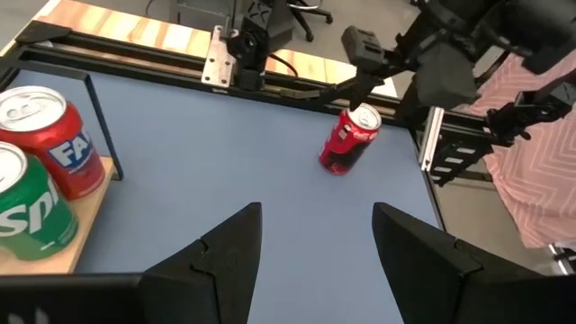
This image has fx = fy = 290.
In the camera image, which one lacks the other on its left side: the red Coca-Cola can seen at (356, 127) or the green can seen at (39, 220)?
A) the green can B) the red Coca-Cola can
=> A
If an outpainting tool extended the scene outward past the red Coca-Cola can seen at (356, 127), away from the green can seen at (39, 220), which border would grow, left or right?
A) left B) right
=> B
